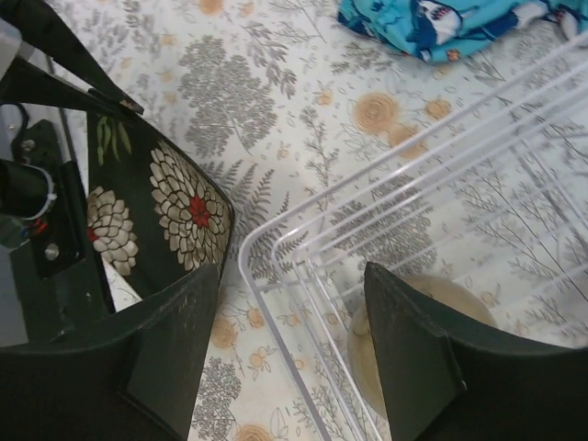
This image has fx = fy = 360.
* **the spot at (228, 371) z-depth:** 344 millimetres
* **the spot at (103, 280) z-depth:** 408 millimetres
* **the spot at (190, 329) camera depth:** 109 millimetres
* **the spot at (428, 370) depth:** 78 millimetres
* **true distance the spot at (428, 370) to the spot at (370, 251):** 243 millimetres
